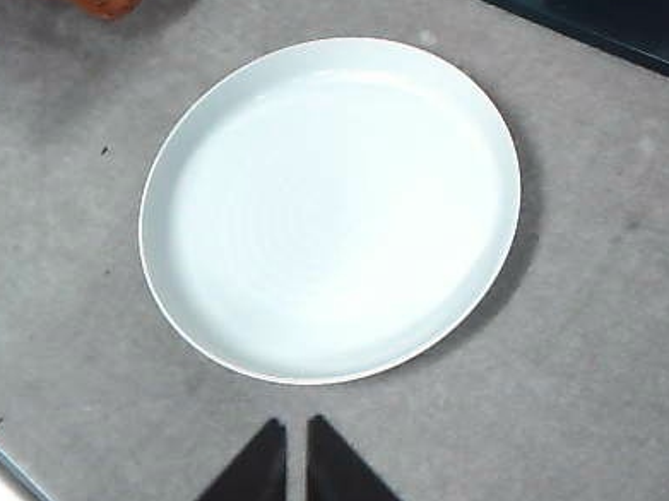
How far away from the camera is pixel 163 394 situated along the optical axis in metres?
0.364

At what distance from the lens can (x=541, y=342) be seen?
338 mm

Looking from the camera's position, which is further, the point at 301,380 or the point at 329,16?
the point at 329,16

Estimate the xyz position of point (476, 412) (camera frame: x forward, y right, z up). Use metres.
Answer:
(0.331, 0.060, -0.069)

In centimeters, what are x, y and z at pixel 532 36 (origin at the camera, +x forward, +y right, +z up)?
(40.4, 10.1, 11.0)

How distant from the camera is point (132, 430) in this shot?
0.360 metres

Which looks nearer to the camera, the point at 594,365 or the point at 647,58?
the point at 594,365

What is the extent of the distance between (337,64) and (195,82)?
0.282ft

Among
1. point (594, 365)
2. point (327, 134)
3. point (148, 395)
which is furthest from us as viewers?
point (327, 134)

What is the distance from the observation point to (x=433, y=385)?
0.340 meters

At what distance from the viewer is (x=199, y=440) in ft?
1.151

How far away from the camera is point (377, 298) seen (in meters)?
0.357

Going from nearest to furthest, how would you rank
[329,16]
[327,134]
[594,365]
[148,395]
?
[594,365], [148,395], [327,134], [329,16]

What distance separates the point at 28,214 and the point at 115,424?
5.45 inches

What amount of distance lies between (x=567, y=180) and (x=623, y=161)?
26 mm

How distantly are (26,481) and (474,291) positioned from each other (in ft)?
0.757

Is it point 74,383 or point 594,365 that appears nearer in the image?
point 594,365

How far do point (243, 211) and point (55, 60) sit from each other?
0.579 feet

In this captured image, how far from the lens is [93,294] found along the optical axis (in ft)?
1.294

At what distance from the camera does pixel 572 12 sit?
1.303 ft

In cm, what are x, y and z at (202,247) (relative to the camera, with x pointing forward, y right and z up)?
(38.7, -6.7, 0.2)

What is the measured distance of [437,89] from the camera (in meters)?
0.390

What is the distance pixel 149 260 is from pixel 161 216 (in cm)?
2.7
